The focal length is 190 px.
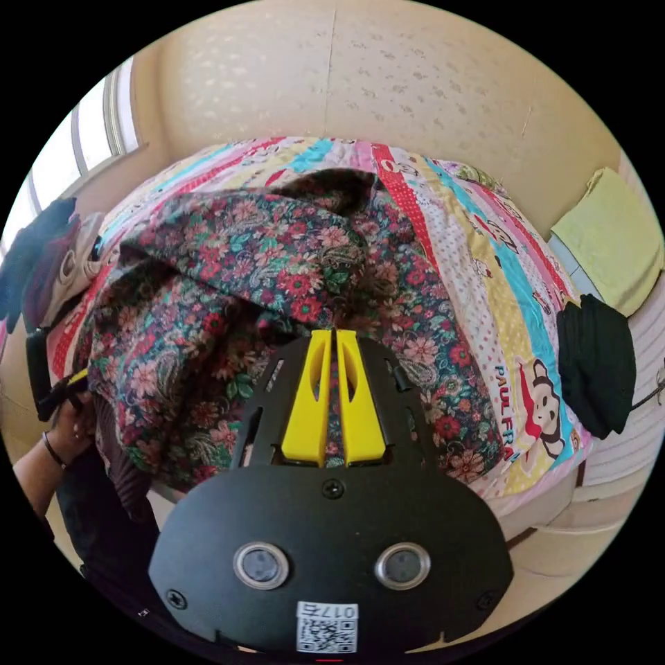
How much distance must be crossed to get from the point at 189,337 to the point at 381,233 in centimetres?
33.2

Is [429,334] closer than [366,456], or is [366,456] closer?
[366,456]

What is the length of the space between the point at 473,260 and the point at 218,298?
49.5 centimetres

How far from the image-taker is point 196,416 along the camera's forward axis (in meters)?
0.15

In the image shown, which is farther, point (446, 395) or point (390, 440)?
point (446, 395)

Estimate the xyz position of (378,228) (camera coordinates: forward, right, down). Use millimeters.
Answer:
(335, 92, -215)

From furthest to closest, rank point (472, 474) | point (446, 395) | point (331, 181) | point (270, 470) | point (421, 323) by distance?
point (331, 181) → point (421, 323) → point (446, 395) → point (472, 474) → point (270, 470)

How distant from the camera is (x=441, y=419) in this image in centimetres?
16.1

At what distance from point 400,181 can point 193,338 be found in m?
0.80

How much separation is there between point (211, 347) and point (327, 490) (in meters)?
0.17

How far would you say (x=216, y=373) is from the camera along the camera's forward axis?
6.89 inches

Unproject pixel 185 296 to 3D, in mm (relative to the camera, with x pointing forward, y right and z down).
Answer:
(196, -177, -53)

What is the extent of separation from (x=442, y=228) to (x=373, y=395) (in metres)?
0.49

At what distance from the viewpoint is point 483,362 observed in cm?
22.4

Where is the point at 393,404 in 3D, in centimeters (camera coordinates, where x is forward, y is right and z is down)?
(7.4, 2.5, 2.6)

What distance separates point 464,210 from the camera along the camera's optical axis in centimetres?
49.9

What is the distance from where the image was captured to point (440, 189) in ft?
1.88

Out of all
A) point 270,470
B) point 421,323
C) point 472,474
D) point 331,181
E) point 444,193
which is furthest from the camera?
point 444,193

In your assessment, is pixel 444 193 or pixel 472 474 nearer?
pixel 472 474

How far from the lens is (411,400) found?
0.07m

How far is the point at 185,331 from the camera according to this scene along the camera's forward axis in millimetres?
163

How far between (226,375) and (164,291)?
0.539 feet

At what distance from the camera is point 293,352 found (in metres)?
0.10
